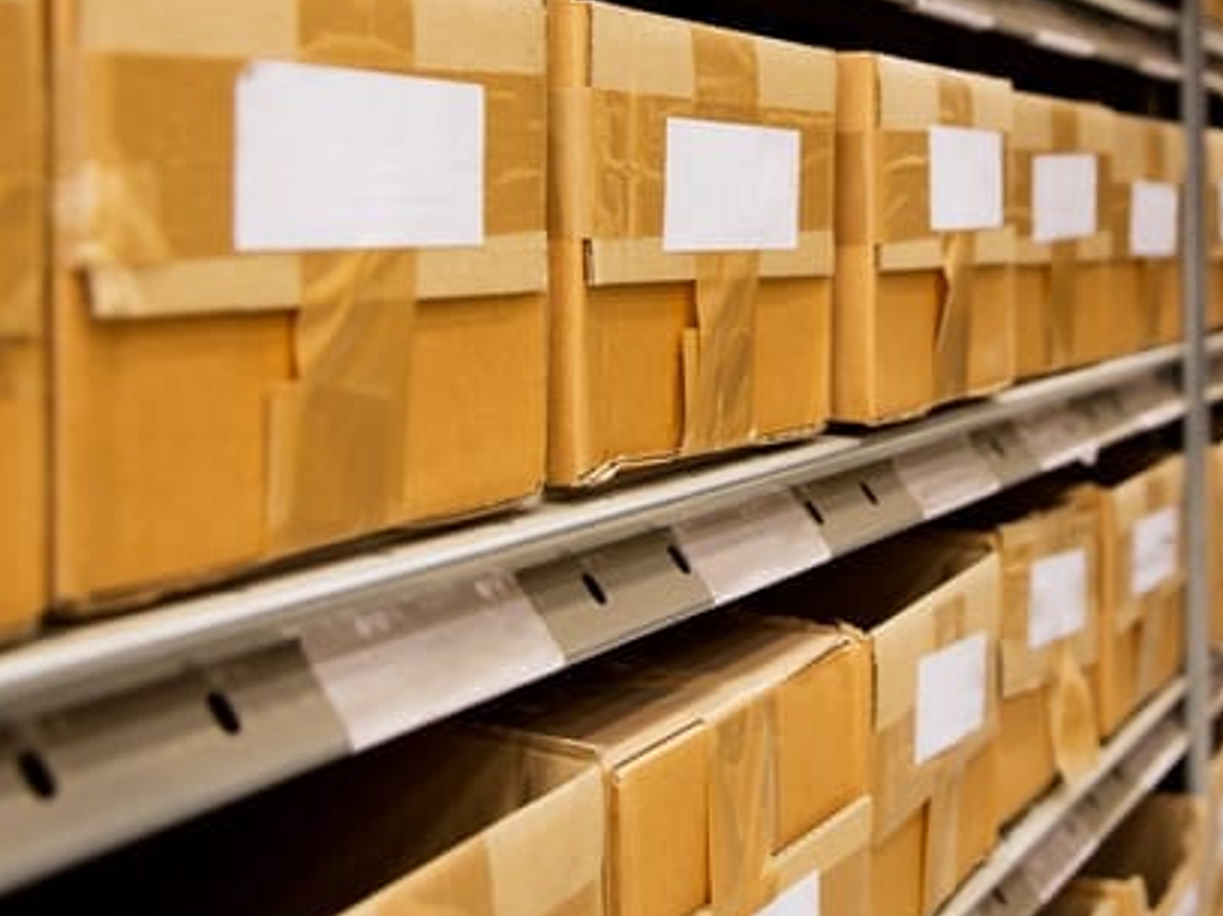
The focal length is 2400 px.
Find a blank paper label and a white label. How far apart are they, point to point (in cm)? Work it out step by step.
Blank paper label: pixel (356, 160), depth ≈ 102.7 cm
White label: pixel (428, 656), depth ≈ 107.5 cm
Difference across the image ≈ 22.2 cm
Depth difference = 107.5 − 102.7 = 4.8 cm
Straight-line distance = √(difference across the image² + depth difference²) = √(22.2² + 4.8²) = 22.7 cm
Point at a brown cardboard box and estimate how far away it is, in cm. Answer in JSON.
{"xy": [283, 247], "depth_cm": 99.2}
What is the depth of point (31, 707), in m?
0.886
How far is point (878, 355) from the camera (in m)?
1.480
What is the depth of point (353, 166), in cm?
102.6
